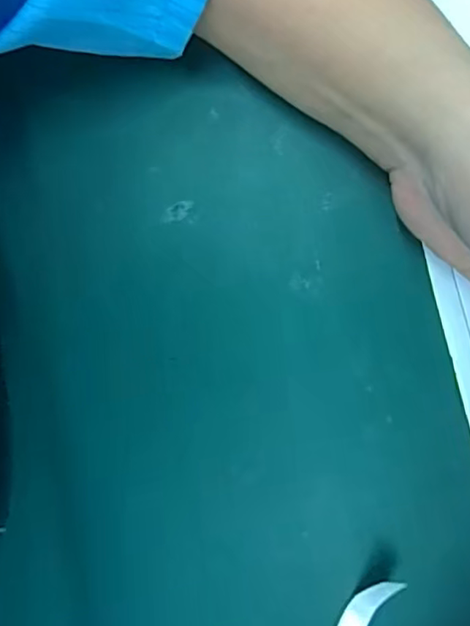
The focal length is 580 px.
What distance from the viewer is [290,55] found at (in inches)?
6.57

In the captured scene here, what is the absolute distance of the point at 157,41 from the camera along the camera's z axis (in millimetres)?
186

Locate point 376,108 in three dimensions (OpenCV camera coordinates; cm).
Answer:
(4.1, -6.0, 15.8)

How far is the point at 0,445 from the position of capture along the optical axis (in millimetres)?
224

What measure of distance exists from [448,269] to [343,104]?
0.071 metres

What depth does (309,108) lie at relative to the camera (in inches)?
7.31

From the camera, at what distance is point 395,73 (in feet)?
0.486

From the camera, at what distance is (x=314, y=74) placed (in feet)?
0.544

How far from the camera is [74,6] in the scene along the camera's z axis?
16.7 cm

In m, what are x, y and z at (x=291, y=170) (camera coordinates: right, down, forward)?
(0.021, -0.054, 0.211)

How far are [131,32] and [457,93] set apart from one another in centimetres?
10.7

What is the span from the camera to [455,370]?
0.663 ft

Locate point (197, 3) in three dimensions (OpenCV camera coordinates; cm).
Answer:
(-1.2, -9.7, 16.9)

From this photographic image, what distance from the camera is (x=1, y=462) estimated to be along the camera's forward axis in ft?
0.734
